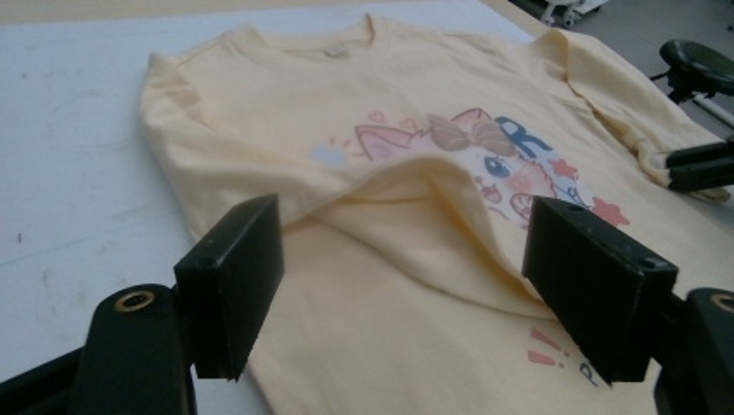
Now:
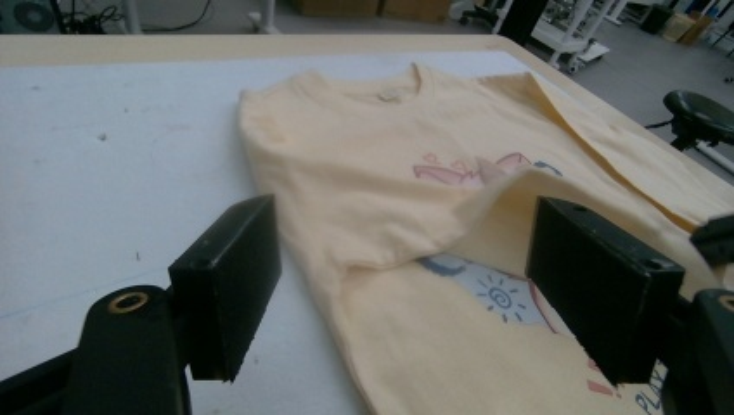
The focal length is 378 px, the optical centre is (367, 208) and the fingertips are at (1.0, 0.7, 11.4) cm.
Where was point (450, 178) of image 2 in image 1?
[397, 138]
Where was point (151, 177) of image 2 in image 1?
[48, 149]
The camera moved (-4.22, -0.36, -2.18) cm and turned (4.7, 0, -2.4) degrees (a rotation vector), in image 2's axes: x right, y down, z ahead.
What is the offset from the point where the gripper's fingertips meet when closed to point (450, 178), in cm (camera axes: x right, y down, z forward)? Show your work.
In image 1: (397, 138)
Lens distortion: small
Corrected for the turn = (397, 138) rotated by (-4.7, 0, 2.4) degrees = (399, 171)
Shift in x = 399 - 450 = -51 px
Pixels from centre = 399 - 367 = 32 px
Depth = (focal length × move right - pixels from centre × move ahead) / shift = (378 × (-4.22) - 32 × (-2.18)) / (-51) = (-1595.16 - (-69.76)) / (-51) = -1525.4 / (-51) = 29.9 cm
Right of the camera = (x - centre x) × depth / focal length = (450 - 367) × 29.9 / 378 = 6.6 cm
Down from the camera = (y - centre y) × depth / focal length = (178 - 208) × 29.9 / 378 = -2.4 cm
From the fingertips = (right, down, depth) - fingertips = (6.6, -2.4, 29.9) - (1.0, 0.7, 11.4) = (5.6, -3.1, 18.5) cm
If I closed now, would that point be between the fingertips? no
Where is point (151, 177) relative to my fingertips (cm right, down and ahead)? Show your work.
In image 1: (48, 149)
Lens distortion: small
Corrected for the turn = (48, 149) rotated by (-4.7, 0, 2.4) degrees = (54, 167)
Shift in x = 54 - 151 = -97 px
Pixels from centre = 54 - 367 = -313 px
Depth = (focal length × move right - pixels from centre × move ahead) / shift = (378 × (-4.22) - (-313) × (-2.18)) / (-97) = (-1595.16 - 682.34) / (-97) = -2277.5 / (-97) = 23.5 cm
Right of the camera ≈ -13.6 cm
Down from the camera ≈ -2.0 cm
From the fingertips = (right, down, depth) - fingertips = (-13.6, -2.0, 23.5) - (1.0, 0.7, 11.4) = (-14.6, -2.7, 12.1) cm
If I closed now, would that point be between the fingertips? no
